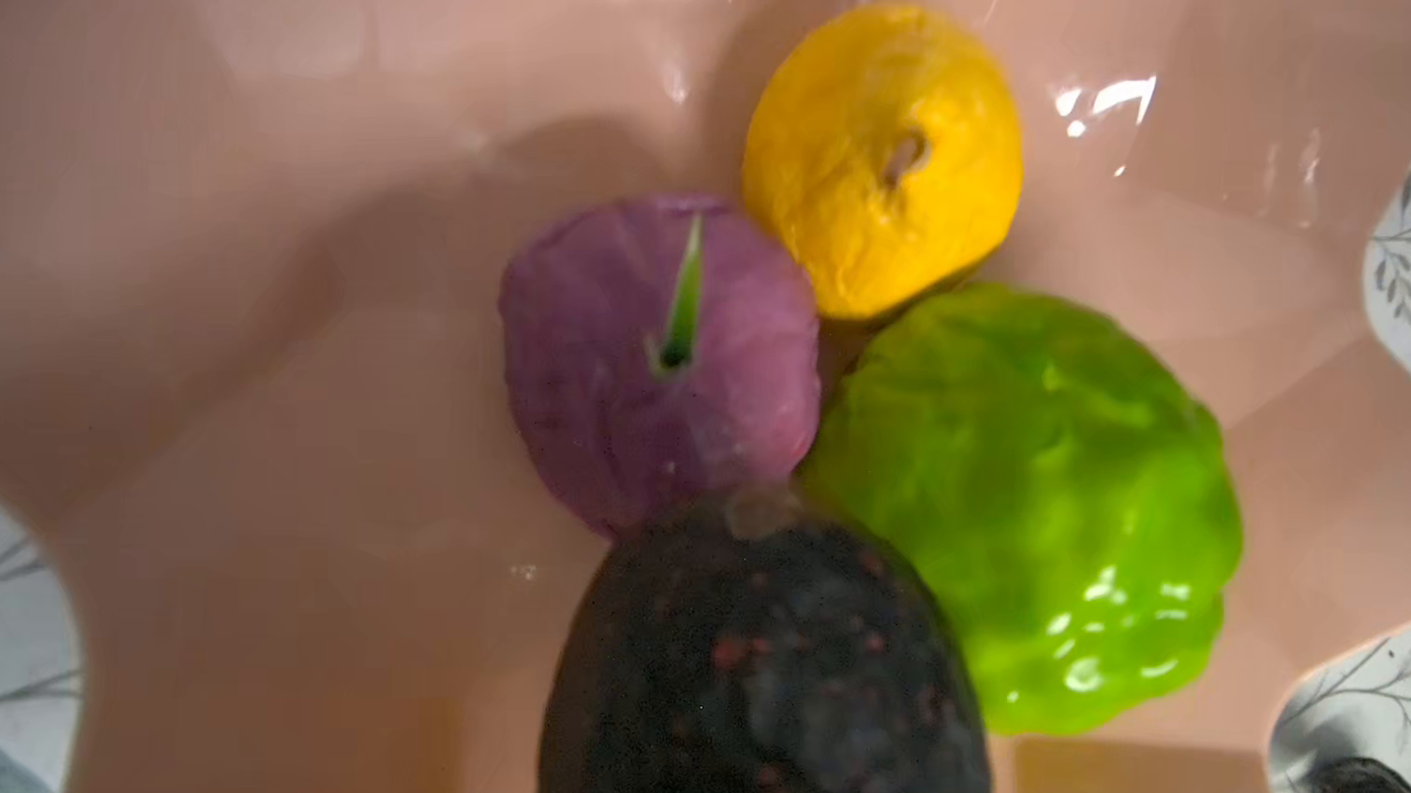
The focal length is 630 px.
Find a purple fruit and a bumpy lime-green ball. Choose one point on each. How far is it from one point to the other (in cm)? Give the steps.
Purple fruit: pixel (649, 417), depth ≈ 9.2 cm
Bumpy lime-green ball: pixel (1016, 444), depth ≈ 9.0 cm
Gap across the image ≈ 5.3 cm
Depth gap = 9.2 - 9.0 = 0.2 cm
Distance = sqrt(gap across the image^2 + depth gap^2) = sqrt(5.3^2 + 0.2^2) = 5.3 cm
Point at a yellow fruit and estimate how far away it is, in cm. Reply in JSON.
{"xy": [886, 168], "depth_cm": 9.9}
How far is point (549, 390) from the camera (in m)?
0.10
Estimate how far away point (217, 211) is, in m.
0.09
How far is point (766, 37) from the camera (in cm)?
12.7
